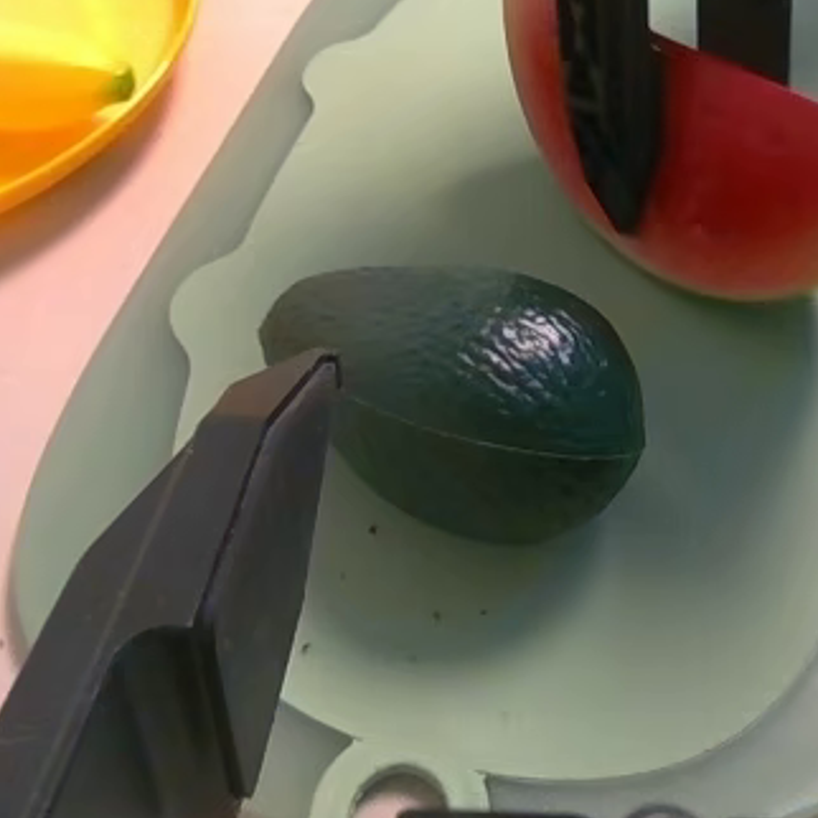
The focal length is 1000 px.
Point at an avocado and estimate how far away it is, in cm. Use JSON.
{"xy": [491, 415], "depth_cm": 18.5}
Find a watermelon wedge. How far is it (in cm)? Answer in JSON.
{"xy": [778, 191], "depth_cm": 22.6}
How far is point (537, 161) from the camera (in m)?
0.306
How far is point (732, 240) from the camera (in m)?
0.239
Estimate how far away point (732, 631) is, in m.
0.220
